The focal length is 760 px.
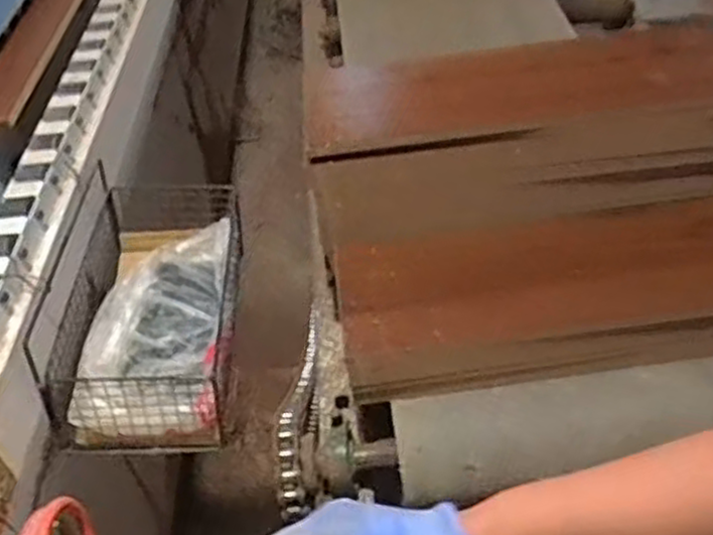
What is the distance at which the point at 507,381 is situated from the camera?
71.2cm

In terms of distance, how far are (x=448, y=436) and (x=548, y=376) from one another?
0.367 feet

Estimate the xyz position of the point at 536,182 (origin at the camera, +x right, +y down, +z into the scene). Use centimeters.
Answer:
(19.1, -9.0, 80.2)

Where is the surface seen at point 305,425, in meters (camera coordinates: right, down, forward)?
(-0.050, 0.155, 0.746)

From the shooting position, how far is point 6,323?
0.560 meters

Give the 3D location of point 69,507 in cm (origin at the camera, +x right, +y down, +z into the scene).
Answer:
(-21.3, 17.8, 56.7)

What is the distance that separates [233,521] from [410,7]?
40.25 inches

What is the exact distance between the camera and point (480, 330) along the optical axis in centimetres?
69.9

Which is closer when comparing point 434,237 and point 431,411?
point 431,411

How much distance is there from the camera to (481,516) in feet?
1.337

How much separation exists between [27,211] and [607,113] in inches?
21.39

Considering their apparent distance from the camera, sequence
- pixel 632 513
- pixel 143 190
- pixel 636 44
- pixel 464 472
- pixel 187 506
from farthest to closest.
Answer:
pixel 187 506
pixel 636 44
pixel 143 190
pixel 464 472
pixel 632 513

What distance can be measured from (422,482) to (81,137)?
467 mm

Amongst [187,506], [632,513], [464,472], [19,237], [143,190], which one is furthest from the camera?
[187,506]

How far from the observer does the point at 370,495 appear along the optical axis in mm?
773

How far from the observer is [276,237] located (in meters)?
2.041

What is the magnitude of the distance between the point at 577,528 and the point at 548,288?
36.1 cm

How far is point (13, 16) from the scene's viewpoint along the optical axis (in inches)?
35.56

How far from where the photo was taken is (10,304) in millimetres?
572

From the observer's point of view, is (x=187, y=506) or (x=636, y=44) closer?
(x=636, y=44)

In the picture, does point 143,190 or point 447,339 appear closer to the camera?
point 447,339

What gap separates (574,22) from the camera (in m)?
1.501

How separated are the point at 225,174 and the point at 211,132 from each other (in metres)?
0.158
